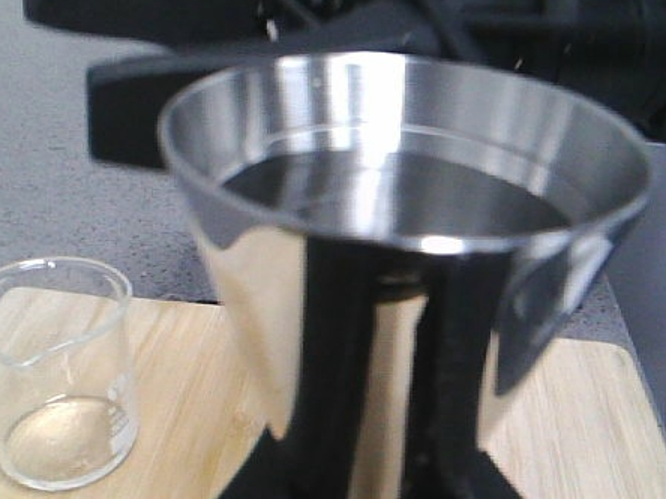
The spot at pixel x=306, y=165 and the spot at pixel x=72, y=475 differ in depth, and the closer of them is the spot at pixel x=306, y=165.
The Euclidean distance from the spot at pixel x=326, y=125 to the spot at pixel x=306, y=165 measures 0.6cm.
From where the picture was taken, the spot at pixel x=341, y=98 is about 9.1cm away.
Between the spot at pixel x=320, y=99 and the spot at pixel x=102, y=72, the one lying at greater depth is the spot at pixel x=102, y=72.
The distance of the spot at pixel x=462, y=273 from the spot at pixel x=72, y=475 is about 23.0cm.
